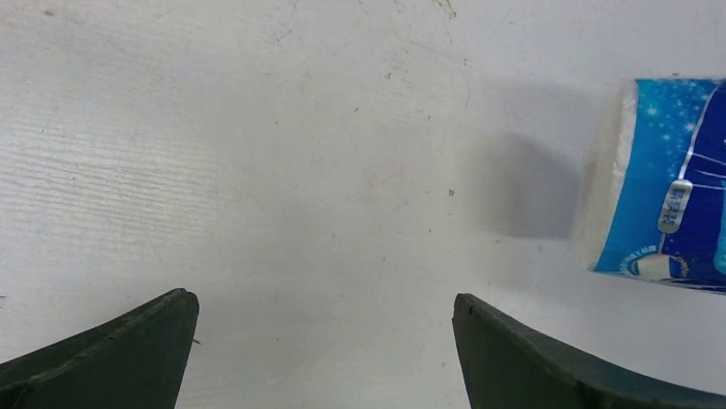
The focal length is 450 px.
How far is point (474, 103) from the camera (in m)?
0.311
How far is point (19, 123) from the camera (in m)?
0.195
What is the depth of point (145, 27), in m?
0.218
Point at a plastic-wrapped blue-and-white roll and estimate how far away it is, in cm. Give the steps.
Position in the image: (676, 224)
Edge pixels: (676, 79), (676, 283)
Size in pixels = 283 - 79 = 204 px
Physical size ~ 9.5 cm
Depth = focal length * physical size / size in pixels = 450 * 9.5 / 204 = 21.0 cm
